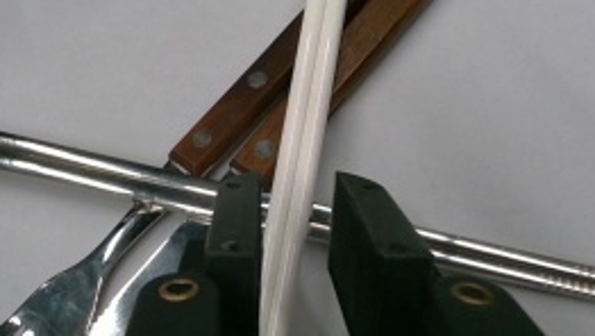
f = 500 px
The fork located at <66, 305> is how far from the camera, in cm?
About 13.5 cm.

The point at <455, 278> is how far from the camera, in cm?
About 7.4 cm.

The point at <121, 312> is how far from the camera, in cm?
About 13.3 cm.

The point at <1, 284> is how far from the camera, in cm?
About 14.3 cm.

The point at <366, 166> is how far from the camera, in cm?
About 15.2 cm.

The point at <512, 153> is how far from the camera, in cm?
About 15.0 cm.

